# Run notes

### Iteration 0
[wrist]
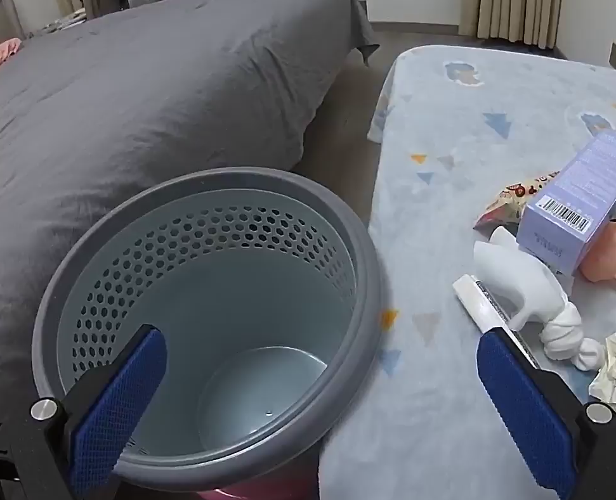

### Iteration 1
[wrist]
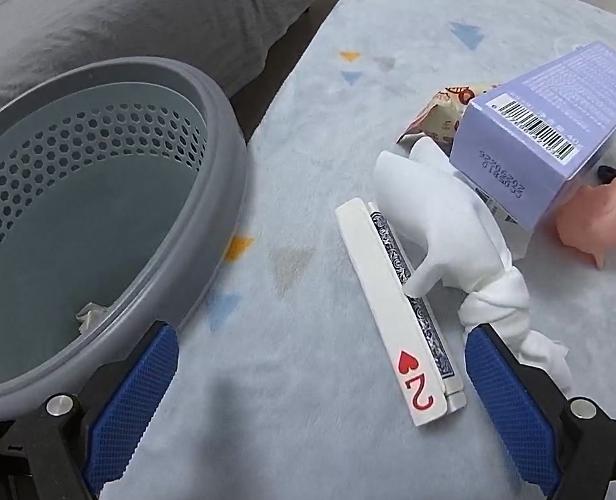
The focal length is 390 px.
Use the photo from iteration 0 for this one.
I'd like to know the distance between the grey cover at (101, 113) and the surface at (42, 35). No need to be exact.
About 1809 millimetres.

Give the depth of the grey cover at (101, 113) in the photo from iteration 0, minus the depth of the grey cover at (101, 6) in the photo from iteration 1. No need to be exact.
117 millimetres.


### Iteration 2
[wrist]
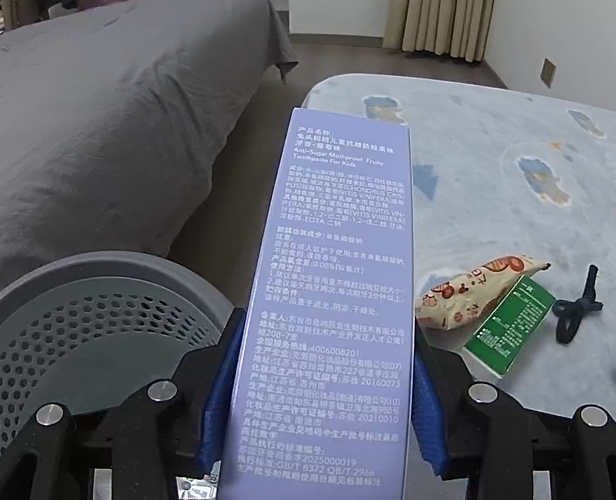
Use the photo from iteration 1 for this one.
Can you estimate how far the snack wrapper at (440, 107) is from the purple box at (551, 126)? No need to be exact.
About 64 millimetres.


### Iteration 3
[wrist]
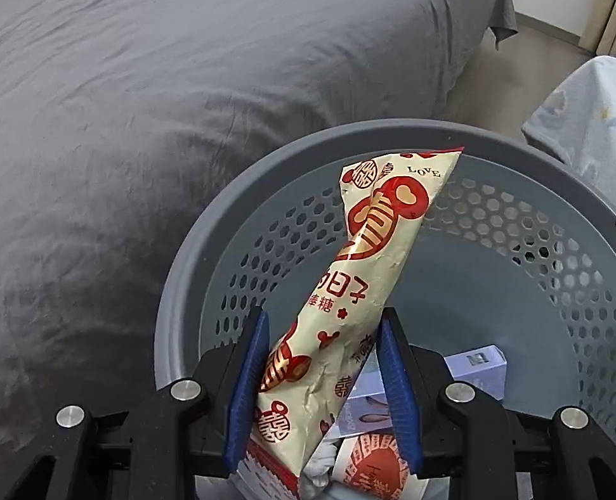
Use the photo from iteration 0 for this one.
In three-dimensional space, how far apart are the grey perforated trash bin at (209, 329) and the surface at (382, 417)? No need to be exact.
About 297 millimetres.

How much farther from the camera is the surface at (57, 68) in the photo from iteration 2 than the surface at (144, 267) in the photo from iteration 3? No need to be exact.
361 millimetres.

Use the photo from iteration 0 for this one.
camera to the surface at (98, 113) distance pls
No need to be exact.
About 474 millimetres.

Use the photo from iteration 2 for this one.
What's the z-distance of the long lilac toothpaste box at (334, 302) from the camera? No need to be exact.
About 101 millimetres.

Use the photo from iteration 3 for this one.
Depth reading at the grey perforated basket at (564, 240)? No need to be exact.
About 220 millimetres.

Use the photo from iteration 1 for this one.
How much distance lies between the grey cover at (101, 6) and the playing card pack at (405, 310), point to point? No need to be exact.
About 481 millimetres.

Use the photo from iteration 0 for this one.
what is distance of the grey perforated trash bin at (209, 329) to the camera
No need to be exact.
About 449 millimetres.

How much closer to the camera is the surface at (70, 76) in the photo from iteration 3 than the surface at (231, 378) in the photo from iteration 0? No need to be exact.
206 millimetres.

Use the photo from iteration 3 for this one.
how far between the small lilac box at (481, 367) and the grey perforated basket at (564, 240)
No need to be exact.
About 131 millimetres.

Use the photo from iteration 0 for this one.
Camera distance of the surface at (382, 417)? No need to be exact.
About 197 millimetres.

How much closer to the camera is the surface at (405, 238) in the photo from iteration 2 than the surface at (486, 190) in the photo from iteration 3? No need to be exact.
135 millimetres.

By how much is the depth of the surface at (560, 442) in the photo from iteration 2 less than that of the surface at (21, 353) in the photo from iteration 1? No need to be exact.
201 millimetres.

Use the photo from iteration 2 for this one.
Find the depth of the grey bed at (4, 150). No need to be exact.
About 379 millimetres.

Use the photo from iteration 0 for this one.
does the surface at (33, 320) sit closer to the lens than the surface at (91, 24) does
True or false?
True.

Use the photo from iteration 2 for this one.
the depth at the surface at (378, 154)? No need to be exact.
About 127 millimetres.

